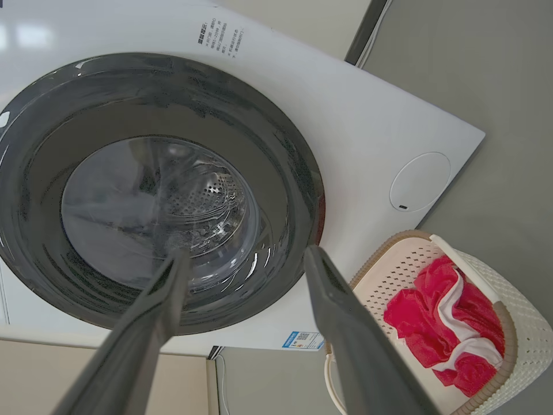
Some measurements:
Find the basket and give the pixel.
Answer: x=526, y=339
